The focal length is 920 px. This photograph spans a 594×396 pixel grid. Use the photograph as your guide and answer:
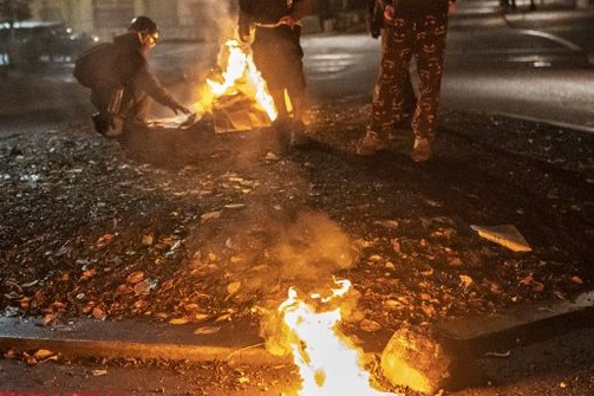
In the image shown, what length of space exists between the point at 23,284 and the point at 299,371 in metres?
2.19

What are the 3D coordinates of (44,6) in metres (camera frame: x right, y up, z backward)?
(-13.25, 10.06, -47.31)

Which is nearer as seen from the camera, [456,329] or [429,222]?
[456,329]

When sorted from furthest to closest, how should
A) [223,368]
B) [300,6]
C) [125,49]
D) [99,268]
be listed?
1. [125,49]
2. [300,6]
3. [99,268]
4. [223,368]

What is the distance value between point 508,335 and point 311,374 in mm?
1221

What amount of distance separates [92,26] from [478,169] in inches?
1732

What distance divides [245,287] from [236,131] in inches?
141

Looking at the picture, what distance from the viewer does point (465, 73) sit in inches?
818

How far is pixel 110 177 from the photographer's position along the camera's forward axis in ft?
25.2

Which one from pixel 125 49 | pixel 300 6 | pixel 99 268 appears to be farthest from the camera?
pixel 125 49

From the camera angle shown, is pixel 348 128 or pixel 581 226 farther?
pixel 348 128

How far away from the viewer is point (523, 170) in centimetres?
763

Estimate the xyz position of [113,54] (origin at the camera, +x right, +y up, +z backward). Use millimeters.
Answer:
(-1924, 1505, -9548)

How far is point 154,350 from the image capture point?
4.96 meters

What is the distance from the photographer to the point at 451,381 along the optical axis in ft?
14.8

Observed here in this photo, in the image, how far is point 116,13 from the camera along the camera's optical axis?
5078 cm

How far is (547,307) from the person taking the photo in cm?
544

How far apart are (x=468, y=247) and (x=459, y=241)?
70mm

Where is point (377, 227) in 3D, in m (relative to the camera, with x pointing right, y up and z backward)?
(0.52, -0.19, -6.05)

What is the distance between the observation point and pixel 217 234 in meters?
6.00

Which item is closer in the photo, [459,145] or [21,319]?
[21,319]

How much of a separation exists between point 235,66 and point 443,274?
4.70 meters

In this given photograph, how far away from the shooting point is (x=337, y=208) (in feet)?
20.8
